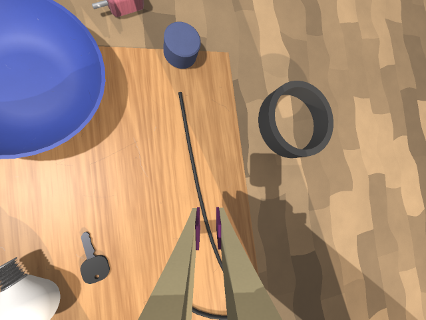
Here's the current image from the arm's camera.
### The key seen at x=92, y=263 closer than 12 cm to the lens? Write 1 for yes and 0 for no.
0

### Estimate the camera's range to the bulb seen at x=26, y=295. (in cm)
14.6 cm

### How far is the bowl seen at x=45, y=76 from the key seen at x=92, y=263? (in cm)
17.8 cm

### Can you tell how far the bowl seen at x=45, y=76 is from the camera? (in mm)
184 mm

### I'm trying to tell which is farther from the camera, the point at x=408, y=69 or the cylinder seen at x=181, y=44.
the point at x=408, y=69

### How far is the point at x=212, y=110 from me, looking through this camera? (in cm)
23.0 cm

